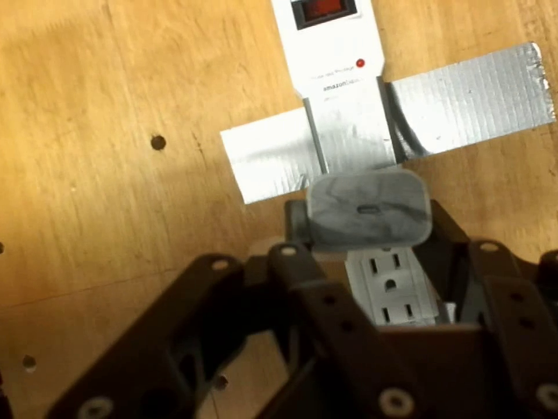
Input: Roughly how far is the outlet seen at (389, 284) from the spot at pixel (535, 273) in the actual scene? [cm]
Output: 12.6 centimeters.
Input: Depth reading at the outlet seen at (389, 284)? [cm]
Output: 24.1 centimeters.
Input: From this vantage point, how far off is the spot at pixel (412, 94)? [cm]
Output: 25.4 centimeters.
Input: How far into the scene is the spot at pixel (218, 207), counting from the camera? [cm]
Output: 27.7 centimeters.
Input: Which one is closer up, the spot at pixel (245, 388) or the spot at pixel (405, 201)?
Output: The spot at pixel (405, 201).
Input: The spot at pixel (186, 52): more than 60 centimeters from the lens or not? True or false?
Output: False.
